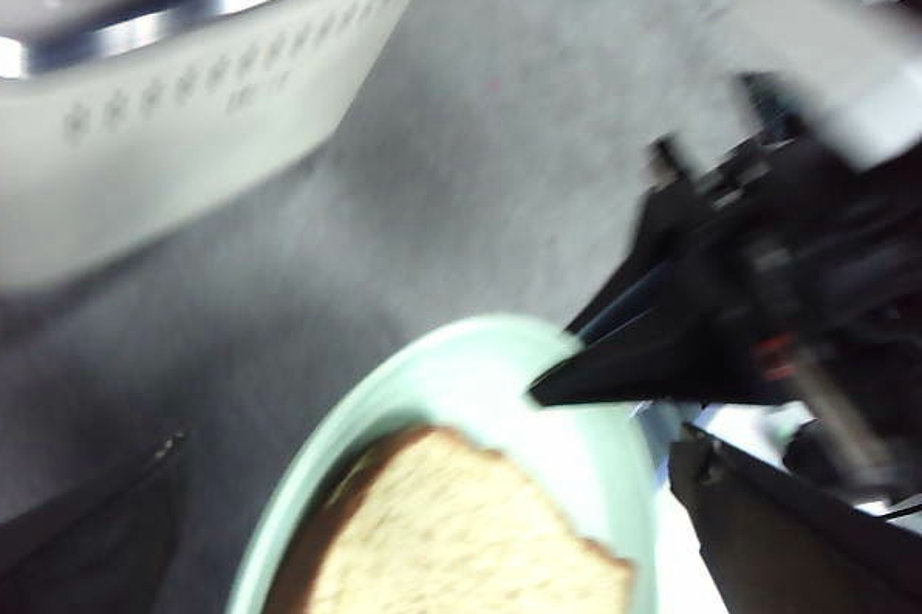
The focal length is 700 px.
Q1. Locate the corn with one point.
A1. I can't spot any corn.

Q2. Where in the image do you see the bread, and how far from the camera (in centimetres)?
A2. column 458, row 585, 19.0 cm

